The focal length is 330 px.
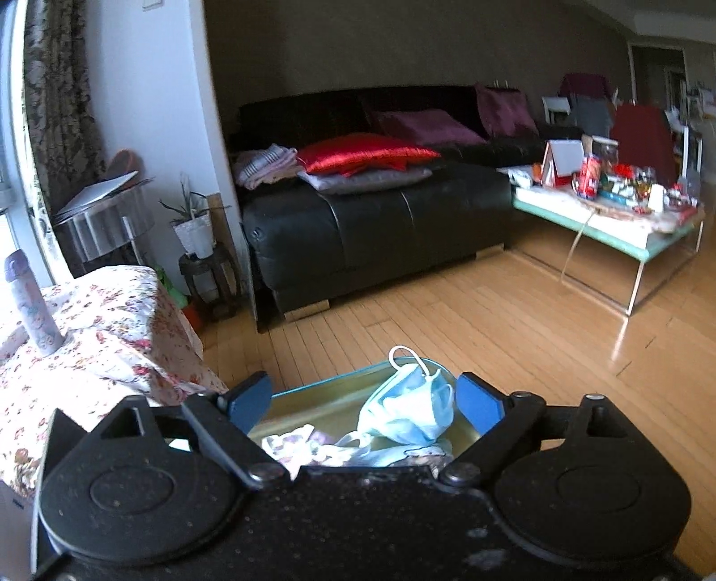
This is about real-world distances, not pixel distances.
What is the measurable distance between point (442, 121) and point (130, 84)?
6.227 feet

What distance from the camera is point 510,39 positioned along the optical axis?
2.285 m

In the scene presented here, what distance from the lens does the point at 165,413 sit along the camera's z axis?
0.074 metres

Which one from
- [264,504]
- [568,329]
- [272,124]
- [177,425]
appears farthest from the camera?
[272,124]

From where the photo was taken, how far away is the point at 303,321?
1059 millimetres

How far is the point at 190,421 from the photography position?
0.073 meters

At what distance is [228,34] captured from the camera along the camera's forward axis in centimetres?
157.7

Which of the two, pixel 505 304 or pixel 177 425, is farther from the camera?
pixel 505 304

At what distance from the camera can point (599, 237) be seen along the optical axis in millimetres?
844

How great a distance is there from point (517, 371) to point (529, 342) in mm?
121

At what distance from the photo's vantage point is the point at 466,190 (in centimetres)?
108.1

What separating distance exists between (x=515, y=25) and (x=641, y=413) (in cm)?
346.1

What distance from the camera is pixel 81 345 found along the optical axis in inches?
14.23

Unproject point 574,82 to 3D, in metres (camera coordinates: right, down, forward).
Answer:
(2.217, -2.273, 2.519)

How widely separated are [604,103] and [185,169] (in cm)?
324.6

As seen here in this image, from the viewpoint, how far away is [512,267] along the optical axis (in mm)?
1193

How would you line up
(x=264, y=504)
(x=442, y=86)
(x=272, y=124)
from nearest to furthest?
(x=264, y=504)
(x=272, y=124)
(x=442, y=86)

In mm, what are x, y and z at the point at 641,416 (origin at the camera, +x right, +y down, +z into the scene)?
(629, 279, 533)

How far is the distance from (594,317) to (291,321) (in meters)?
0.971

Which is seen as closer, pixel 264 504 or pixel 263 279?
pixel 264 504

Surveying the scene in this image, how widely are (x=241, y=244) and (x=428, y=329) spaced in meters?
0.662

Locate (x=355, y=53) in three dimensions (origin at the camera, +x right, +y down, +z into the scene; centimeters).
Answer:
(-8.4, -176.7, 198.4)

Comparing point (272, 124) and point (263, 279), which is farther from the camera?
point (272, 124)
